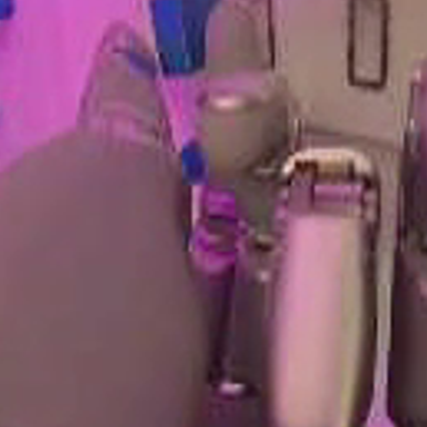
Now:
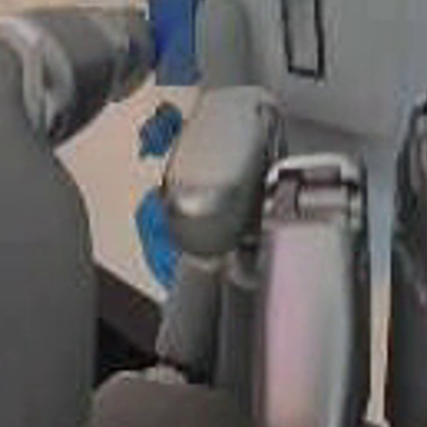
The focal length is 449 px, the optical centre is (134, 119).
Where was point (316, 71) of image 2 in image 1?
[378, 82]
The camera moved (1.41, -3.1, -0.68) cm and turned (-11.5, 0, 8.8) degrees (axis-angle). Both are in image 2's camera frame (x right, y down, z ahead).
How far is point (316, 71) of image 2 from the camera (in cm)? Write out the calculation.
In image 1: (378, 82)
Lens distortion: too large to triangulate
Estimated depth ≈ 11.9 cm
